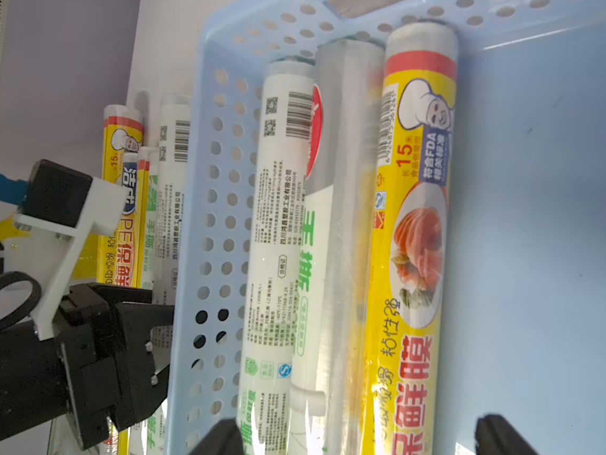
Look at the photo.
Which of these is closer to the viewer: the spot at pixel column 549, row 414 or the spot at pixel column 464, row 42?
Answer:
the spot at pixel column 549, row 414
Is it the yellow roll seen at column 410, row 307 or the spot at pixel column 240, row 442 that's farther from the camera?
Answer:
the yellow roll seen at column 410, row 307
Which is nearest the camera out of the spot at pixel column 416, row 145 and the spot at pixel column 278, row 72?
Answer:
the spot at pixel column 416, row 145
